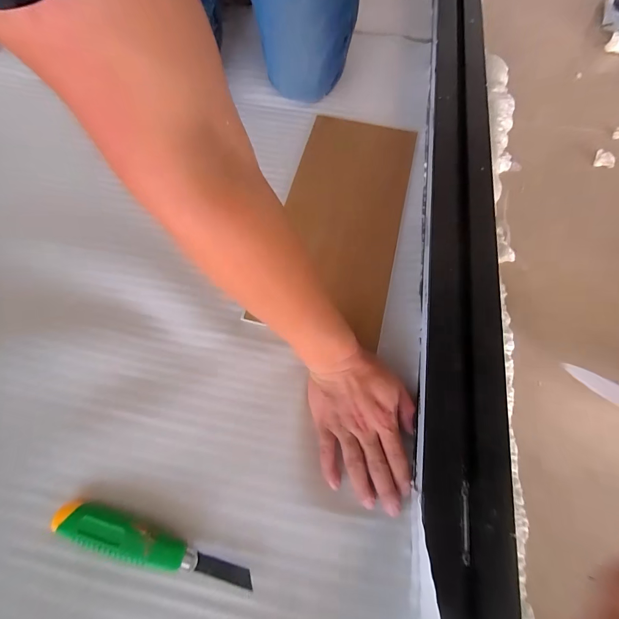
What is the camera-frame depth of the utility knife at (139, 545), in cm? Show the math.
Edges: (55, 512), (252, 584)
Real size across the view ≈ 20.8 cm
Size in the image = √((252 - 55)² + (584 - 512)²) = 210 px
Focal length ≈ 330 px
Distance from the camera = focal length × real size / size in the image = 330 × 20.8 / 210 = 32.7 cm
